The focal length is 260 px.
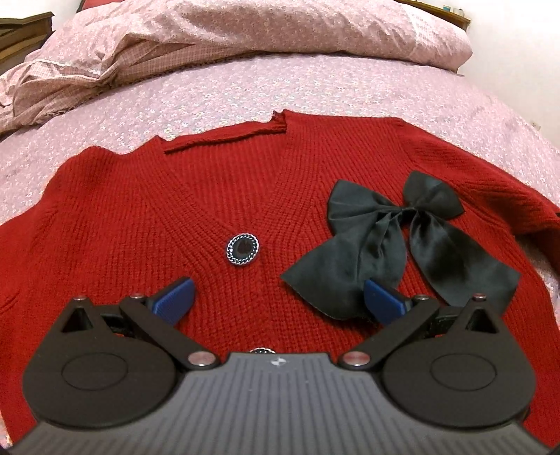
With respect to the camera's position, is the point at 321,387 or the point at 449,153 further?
the point at 449,153

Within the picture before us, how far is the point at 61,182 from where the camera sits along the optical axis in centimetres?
17.5

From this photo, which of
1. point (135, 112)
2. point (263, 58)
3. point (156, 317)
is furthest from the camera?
point (263, 58)

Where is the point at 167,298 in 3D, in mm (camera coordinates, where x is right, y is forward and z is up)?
(-49, 104, -34)

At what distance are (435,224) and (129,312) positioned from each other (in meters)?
0.184

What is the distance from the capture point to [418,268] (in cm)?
14.8

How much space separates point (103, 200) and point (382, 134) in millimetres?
272

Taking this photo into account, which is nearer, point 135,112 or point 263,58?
point 135,112

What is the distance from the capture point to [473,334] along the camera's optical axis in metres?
0.059

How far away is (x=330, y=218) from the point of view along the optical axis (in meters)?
0.175

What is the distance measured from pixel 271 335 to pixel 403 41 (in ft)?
2.446

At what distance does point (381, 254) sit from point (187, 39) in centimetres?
54.1

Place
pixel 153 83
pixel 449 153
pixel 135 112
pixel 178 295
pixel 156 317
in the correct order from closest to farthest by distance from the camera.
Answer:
1. pixel 156 317
2. pixel 178 295
3. pixel 449 153
4. pixel 135 112
5. pixel 153 83

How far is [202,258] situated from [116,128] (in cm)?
29.3

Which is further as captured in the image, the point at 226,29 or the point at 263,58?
the point at 263,58

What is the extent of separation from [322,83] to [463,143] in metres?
0.247

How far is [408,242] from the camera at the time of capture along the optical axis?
0.523 ft

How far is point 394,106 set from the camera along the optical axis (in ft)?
1.100

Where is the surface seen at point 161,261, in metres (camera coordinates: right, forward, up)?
(-0.074, 0.151, -0.025)

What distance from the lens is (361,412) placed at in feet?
0.135

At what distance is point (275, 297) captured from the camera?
0.137 metres

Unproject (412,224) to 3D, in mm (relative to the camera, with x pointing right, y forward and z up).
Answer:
(90, 162, -3)

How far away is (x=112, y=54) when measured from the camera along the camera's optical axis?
1.221 ft
